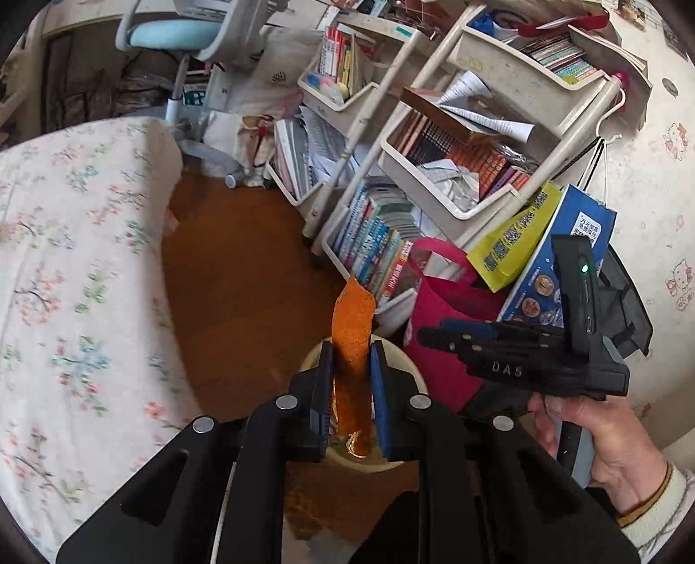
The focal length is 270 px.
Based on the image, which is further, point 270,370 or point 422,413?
point 270,370

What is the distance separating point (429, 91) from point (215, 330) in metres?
0.693

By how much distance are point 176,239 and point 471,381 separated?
82.3 cm

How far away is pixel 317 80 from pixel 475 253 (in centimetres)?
60.4

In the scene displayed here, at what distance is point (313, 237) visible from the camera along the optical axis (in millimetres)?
836

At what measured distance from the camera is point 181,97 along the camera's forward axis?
1.946ft

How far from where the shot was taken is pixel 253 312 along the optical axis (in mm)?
650

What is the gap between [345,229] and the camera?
2.376ft

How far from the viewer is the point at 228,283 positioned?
66.3 cm

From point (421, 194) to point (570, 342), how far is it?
447mm

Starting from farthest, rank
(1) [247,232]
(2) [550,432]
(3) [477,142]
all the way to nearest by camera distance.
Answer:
(1) [247,232] → (3) [477,142] → (2) [550,432]

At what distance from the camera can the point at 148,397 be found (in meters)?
0.107

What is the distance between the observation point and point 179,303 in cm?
56.6

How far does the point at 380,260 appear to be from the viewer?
2.341 ft

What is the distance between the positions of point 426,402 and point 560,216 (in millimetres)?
357

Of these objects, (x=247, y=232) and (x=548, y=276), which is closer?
(x=548, y=276)

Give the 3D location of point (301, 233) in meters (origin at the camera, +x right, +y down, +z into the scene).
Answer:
(-0.154, -0.160, 0.894)

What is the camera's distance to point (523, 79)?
293mm

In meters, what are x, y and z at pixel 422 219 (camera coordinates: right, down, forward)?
(0.228, -0.189, 0.794)

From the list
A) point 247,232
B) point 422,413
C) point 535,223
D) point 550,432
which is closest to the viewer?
point 422,413

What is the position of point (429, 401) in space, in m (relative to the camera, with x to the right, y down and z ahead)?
(0.026, 0.038, 0.078)

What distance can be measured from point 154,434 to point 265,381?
496mm
